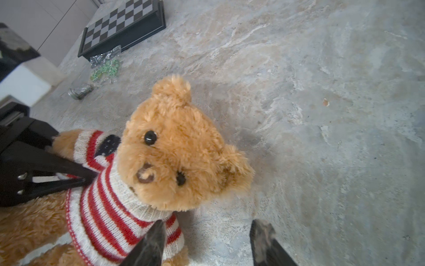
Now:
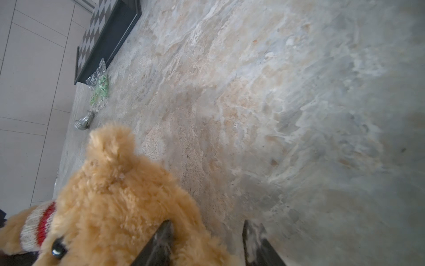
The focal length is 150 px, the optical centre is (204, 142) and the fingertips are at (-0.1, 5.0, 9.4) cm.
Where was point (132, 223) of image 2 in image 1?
[198, 126]
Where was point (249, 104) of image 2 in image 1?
[247, 95]
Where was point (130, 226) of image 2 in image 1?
[198, 128]
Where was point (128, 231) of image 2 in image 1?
[196, 130]
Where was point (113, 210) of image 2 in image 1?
[188, 118]
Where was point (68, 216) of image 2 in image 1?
[154, 120]
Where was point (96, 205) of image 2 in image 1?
[178, 114]
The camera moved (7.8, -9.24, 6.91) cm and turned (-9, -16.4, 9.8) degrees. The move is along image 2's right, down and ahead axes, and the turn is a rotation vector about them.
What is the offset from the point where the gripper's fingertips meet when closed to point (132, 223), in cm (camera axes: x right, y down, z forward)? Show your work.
In image 1: (198, 126)
Lens distortion: small
Corrected for the turn = (198, 126) rotated by (9, 16.4, -9.8) degrees = (237, 98)
Shift in y = 98 - 223 = -125 px
Pixels from centre = 98 - 142 = -44 px
Depth = (focal length × move down - pixels from centre × move ahead) / shift = (150 × (-9.24) - (-44) × 6.91) / (-125) = (-1386 - (-304.04)) / (-125) = -1081.96 / (-125) = 8.7 cm
Right of the camera ≈ -4.2 cm
Down from the camera ≈ 4.4 cm
Offset = (right, down, depth) - fingertips = (-4.2, 4.4, 8.7) - (-0.1, 5.0, 9.4) = (-4.1, -0.6, -0.7) cm
Between the fingers? maybe
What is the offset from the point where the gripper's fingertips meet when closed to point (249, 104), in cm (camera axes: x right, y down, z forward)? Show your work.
In image 1: (247, 95)
Lens distortion: small
Corrected for the turn = (247, 95) rotated by (9, 16.4, -9.8) degrees = (291, 46)
Shift in y = 46 - 104 = -58 px
Pixels from centre = 46 - 142 = -96 px
Depth = (focal length × move down - pixels from centre × move ahead) / shift = (150 × (-9.24) - (-96) × 6.91) / (-58) = (-1386 - (-663.36)) / (-58) = -722.64 / (-58) = 12.5 cm
Right of the camera ≈ 3.7 cm
Down from the camera ≈ -3.0 cm
Offset = (right, down, depth) - fingertips = (3.7, -3.0, 12.5) - (-0.1, 5.0, 9.4) = (3.8, -8.0, 3.1) cm
Between the fingers? no
